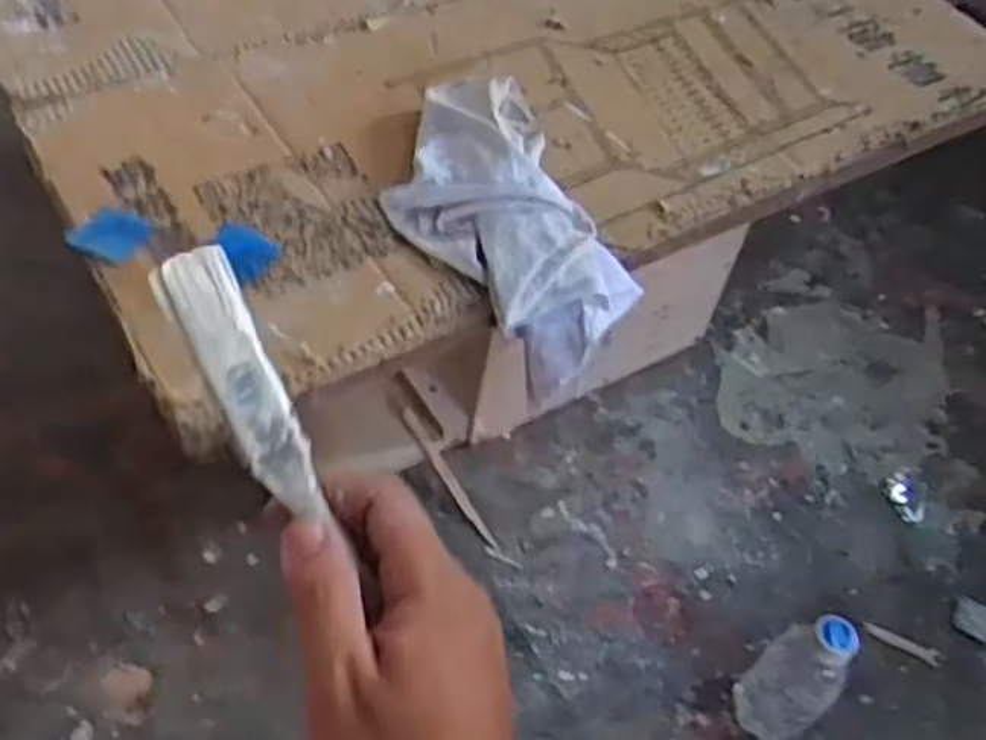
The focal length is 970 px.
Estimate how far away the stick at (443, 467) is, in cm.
90.6
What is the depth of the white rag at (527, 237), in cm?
56.9
